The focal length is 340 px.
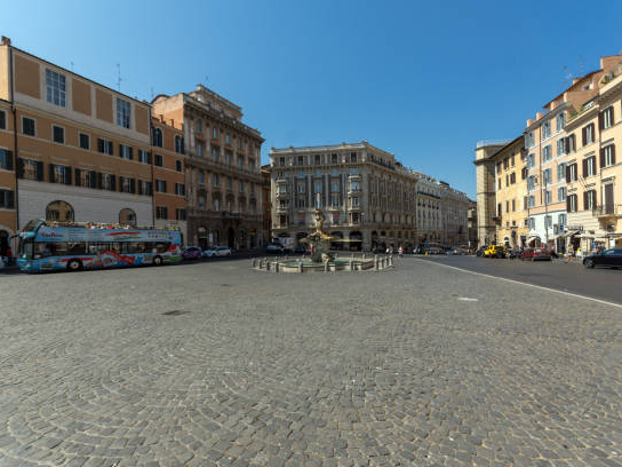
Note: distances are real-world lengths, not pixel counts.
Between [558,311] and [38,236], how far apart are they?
27138 mm

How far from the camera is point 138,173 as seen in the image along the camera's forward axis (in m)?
39.0

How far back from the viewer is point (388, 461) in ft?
9.16

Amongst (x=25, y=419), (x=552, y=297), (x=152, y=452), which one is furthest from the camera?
(x=552, y=297)

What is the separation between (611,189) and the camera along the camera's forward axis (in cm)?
2969

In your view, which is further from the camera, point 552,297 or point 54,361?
point 552,297

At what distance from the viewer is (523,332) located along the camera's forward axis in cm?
661

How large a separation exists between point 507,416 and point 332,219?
2646 inches

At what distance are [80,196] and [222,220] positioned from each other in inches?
880

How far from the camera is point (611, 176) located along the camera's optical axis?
2933cm

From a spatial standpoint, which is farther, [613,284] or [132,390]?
[613,284]

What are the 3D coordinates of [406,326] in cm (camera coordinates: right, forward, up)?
(198, 705, -194)

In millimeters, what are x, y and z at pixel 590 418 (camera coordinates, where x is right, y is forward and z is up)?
(2829, 3462, -1871)

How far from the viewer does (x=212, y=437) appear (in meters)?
3.11

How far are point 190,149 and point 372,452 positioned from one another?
50.9 meters

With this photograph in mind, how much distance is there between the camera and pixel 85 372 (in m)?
4.65

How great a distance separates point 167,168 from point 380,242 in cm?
4387

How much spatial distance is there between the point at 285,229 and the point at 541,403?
221 feet

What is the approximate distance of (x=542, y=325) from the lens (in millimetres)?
7135

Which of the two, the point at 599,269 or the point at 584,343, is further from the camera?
the point at 599,269

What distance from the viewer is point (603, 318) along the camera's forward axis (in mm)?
7777

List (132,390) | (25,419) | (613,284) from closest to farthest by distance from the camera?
1. (25,419)
2. (132,390)
3. (613,284)

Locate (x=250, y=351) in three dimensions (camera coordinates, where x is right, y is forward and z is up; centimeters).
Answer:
(-99, 549, -194)
